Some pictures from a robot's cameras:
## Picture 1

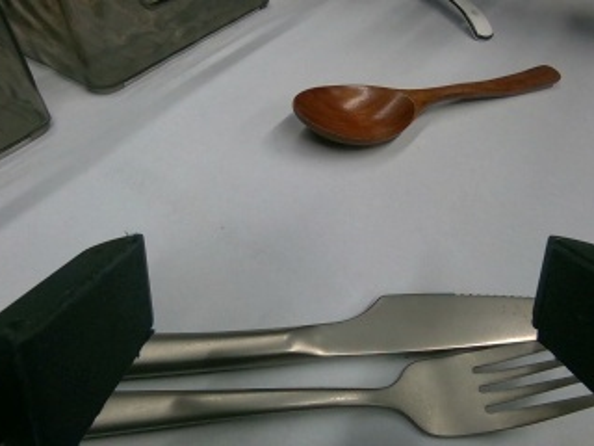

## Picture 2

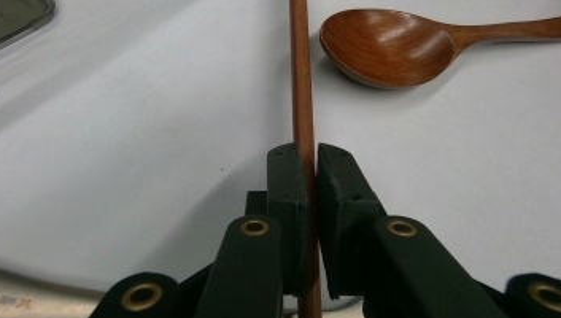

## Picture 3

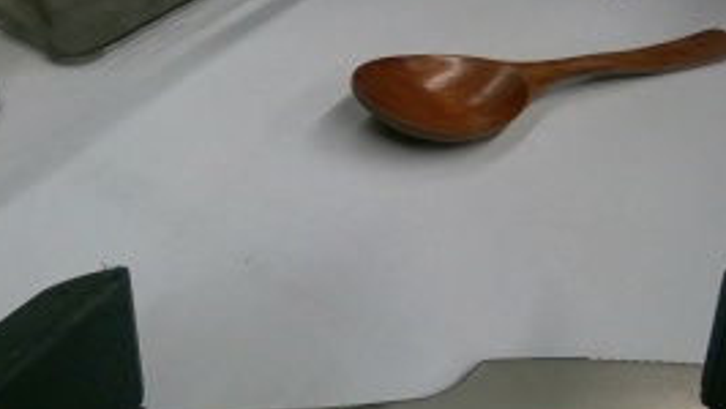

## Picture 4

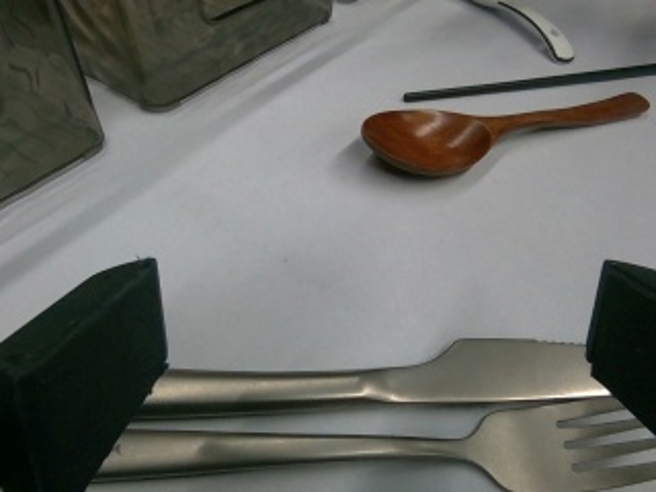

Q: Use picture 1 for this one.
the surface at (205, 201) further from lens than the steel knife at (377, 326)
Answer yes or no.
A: yes
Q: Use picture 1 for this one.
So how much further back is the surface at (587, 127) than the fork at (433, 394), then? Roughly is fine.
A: about 104 millimetres
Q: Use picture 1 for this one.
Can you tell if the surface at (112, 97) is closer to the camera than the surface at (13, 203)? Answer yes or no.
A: no
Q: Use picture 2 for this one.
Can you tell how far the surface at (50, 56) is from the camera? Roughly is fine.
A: about 133 millimetres
